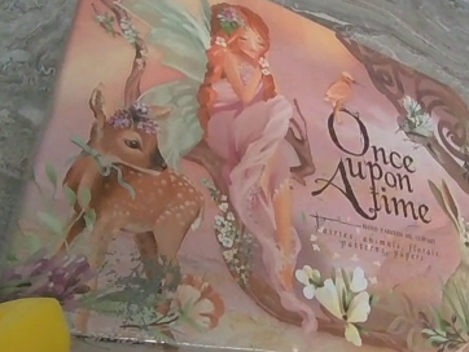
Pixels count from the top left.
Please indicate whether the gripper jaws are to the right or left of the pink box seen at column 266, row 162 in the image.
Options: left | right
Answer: right
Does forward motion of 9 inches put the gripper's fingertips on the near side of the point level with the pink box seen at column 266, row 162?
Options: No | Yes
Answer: No
